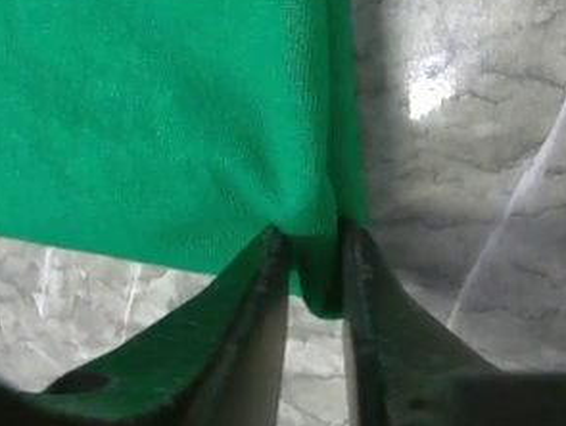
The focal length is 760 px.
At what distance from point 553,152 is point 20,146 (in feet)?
0.409

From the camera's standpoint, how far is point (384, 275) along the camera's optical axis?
0.116 m

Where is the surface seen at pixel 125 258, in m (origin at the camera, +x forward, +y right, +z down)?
(0.188, -0.038, 0.011)

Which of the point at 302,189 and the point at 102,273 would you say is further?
the point at 102,273

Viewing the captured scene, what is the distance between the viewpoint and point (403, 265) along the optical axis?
0.495ft

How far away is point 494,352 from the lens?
148 mm

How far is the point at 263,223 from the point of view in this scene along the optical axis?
156 mm

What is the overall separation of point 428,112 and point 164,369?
0.241 ft

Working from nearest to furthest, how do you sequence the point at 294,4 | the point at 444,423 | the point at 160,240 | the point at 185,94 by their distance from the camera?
the point at 444,423 → the point at 294,4 → the point at 185,94 → the point at 160,240

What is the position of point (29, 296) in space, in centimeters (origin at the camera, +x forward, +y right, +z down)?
(22.6, -7.3, 2.4)

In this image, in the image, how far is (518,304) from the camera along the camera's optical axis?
140 mm

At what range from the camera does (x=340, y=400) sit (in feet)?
0.575

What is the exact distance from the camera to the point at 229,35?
0.141 m

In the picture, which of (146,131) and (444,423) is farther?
(146,131)

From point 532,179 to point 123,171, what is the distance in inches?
3.50

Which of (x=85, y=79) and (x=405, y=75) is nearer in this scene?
(x=405, y=75)

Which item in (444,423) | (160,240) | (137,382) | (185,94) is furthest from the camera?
(160,240)

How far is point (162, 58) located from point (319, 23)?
0.127 feet

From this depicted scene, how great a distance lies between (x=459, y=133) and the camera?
0.133 m

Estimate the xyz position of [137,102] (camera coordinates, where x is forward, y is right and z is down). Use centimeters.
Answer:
(16.0, -3.1, -2.3)

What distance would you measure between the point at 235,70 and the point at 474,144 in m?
0.047

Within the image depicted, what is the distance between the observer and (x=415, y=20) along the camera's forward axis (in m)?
0.128

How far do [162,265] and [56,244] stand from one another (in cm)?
3.2
